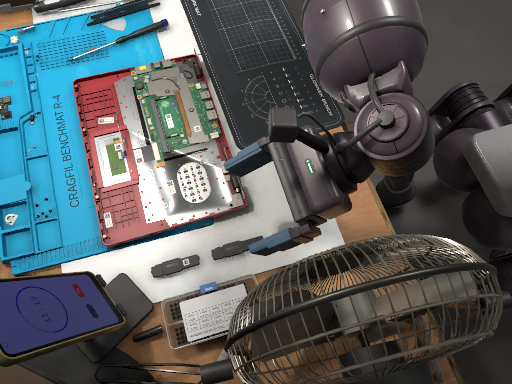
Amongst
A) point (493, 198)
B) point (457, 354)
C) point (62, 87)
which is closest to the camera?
point (62, 87)

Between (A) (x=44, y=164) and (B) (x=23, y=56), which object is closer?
(A) (x=44, y=164)

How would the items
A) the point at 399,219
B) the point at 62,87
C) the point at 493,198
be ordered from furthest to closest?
the point at 399,219
the point at 493,198
the point at 62,87

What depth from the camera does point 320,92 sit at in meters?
0.684

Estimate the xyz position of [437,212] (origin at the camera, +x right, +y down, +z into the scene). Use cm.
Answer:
(65.0, 7.3, 143.1)

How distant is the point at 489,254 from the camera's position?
138.1cm

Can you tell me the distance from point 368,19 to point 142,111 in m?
0.386

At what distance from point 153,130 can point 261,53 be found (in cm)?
24.0

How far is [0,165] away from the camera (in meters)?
0.595

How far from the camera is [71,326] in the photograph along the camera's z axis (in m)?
0.384

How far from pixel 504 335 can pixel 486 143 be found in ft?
2.531

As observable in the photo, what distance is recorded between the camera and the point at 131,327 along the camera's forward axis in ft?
1.682

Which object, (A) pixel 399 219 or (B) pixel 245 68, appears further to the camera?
(A) pixel 399 219

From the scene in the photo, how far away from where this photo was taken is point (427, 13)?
1.812 metres

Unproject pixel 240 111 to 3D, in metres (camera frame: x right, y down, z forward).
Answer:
(-0.025, -0.132, 0.655)

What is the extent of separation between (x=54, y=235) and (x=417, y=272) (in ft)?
1.586

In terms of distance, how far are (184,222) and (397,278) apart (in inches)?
14.02

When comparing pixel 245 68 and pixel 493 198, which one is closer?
pixel 245 68

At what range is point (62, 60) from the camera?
675 mm

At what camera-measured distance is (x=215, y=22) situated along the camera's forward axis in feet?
2.385

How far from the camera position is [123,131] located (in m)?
0.620

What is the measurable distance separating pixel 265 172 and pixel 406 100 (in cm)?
27.9

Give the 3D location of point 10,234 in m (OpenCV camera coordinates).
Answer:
(-0.341, 0.059, 0.555)
